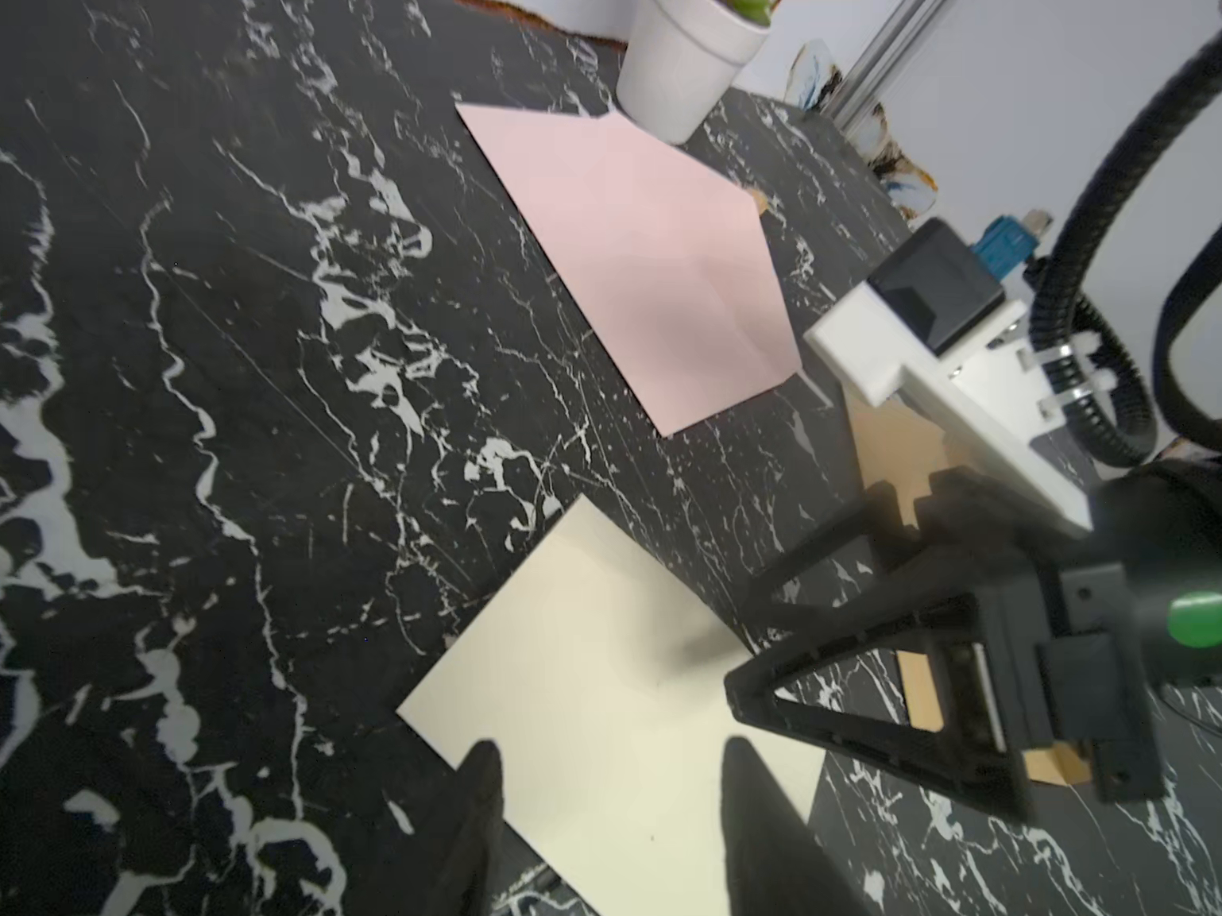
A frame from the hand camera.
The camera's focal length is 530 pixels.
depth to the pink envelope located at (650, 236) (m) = 0.333
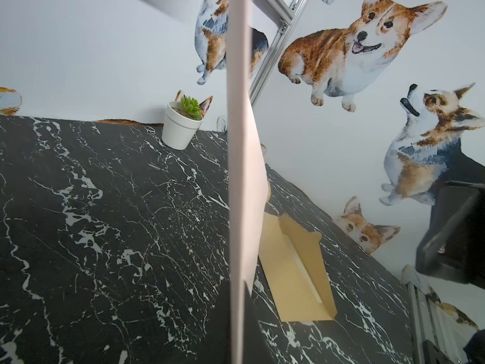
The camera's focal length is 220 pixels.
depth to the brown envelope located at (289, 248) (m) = 0.448
